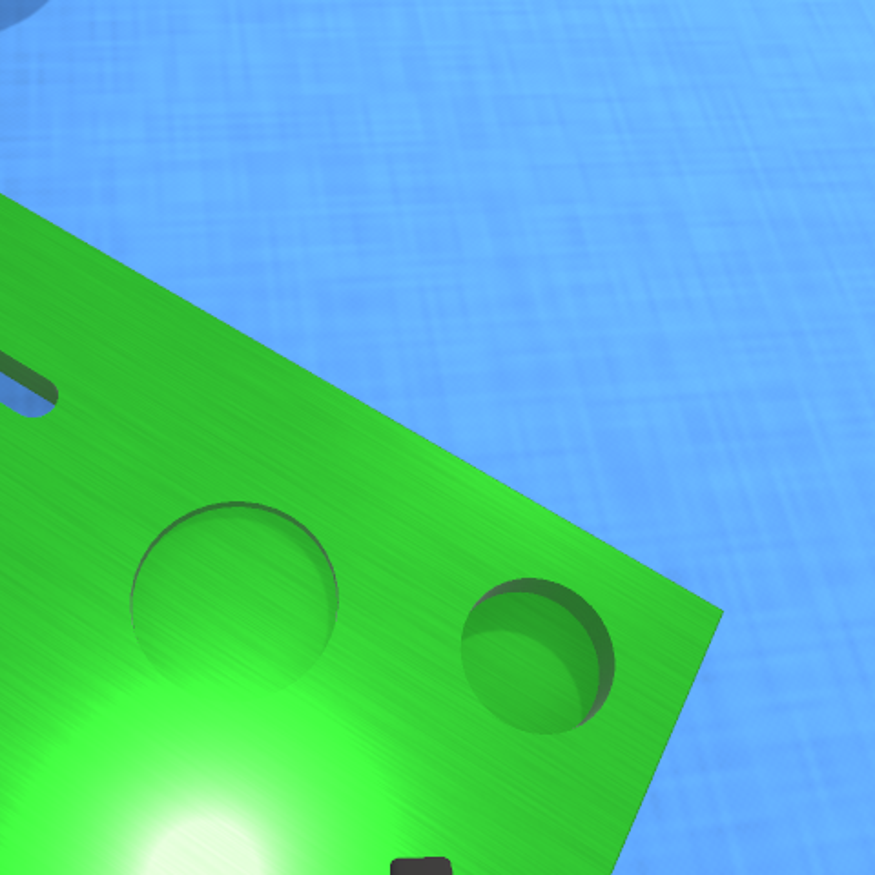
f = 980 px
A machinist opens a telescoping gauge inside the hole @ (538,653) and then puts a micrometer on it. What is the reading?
Around 3 cm

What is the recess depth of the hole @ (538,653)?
Around 1 cm

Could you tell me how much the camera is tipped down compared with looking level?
Around 62 deg

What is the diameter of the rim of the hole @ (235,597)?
Around 4 cm

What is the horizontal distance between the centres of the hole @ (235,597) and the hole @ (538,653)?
Around 6 cm

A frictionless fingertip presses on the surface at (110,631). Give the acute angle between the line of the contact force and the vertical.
Around 0 deg

